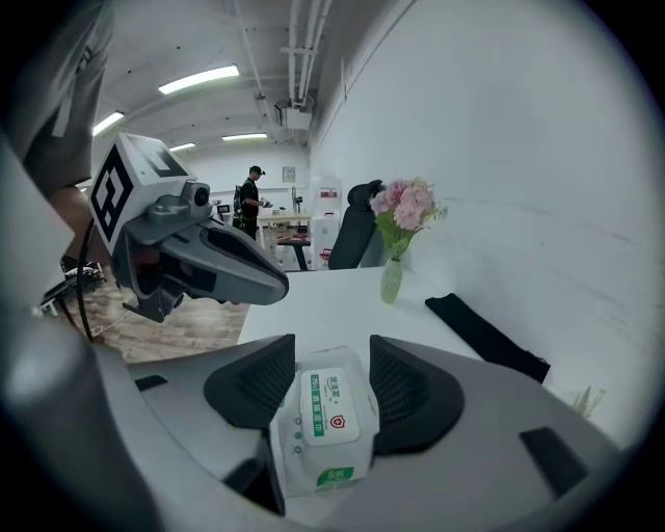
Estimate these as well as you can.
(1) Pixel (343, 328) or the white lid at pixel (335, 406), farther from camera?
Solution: Pixel (343, 328) is the farther one.
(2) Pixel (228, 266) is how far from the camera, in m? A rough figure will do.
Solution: 0.10 m.
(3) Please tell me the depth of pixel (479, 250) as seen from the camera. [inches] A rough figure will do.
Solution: That's 13 in.
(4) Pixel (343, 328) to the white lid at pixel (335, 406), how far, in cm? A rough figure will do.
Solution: Best guess: 19 cm.
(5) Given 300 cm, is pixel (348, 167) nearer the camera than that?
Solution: Yes.
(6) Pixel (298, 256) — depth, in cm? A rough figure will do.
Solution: 127 cm from the camera.
